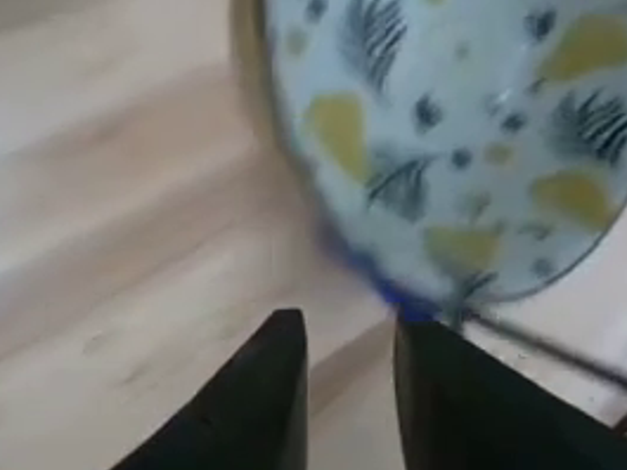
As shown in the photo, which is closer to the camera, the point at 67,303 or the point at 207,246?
the point at 67,303

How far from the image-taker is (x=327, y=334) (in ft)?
1.367

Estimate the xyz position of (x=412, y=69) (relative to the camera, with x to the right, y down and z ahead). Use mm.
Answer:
(25, -42, 195)

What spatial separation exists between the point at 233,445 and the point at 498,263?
0.122 m

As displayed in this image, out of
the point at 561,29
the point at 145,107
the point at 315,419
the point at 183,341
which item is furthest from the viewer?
the point at 315,419

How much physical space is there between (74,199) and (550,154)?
0.196m

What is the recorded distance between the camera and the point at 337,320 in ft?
1.377

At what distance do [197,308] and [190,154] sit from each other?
0.073 m

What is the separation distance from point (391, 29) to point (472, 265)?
0.062 metres

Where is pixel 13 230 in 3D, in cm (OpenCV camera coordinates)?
(-11.9, -0.2, 29.8)

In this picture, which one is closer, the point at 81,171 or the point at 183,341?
the point at 81,171

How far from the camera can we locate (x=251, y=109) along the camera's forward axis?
1.173ft

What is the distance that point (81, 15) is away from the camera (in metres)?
0.298

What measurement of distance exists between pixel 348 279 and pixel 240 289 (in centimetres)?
7.1

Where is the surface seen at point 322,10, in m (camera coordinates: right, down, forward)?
(0.002, -0.052, 0.176)

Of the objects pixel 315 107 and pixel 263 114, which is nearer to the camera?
pixel 315 107

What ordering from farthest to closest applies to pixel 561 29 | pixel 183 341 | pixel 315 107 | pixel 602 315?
pixel 602 315
pixel 183 341
pixel 561 29
pixel 315 107

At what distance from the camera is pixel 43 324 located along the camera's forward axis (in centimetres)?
31.4

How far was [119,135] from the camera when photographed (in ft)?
1.045

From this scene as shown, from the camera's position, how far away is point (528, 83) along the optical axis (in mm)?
199

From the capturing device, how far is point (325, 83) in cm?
17.6

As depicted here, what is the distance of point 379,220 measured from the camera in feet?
0.561

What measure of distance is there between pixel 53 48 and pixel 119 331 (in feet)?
0.408
